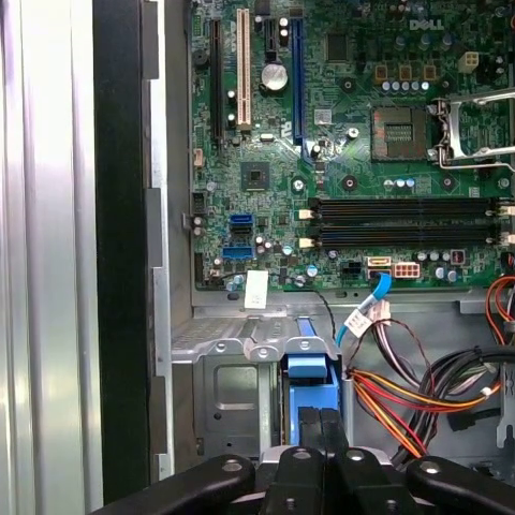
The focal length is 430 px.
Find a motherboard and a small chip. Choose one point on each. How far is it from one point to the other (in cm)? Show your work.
Motherboard: at (325, 188), depth ≈ 32.3 cm
Small chip: at (337, 42), depth ≈ 32.2 cm
Difference in the image plane ≈ 11.2 cm
Depth difference = 32.3 − 32.2 = 0.1 cm
Straight-line distance = √(difference in the image plane² + depth difference²) = √(11.2² + 0.1²) = 11.2 cm
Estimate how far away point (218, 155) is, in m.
0.320
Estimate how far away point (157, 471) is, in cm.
17.3
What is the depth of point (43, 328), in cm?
33.9
